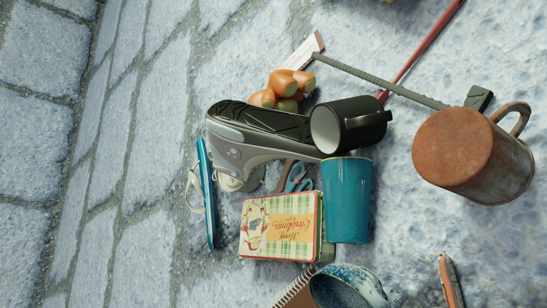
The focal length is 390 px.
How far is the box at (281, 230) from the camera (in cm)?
68.6
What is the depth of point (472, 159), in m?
0.382
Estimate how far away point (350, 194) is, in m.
0.542
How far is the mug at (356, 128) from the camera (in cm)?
57.3
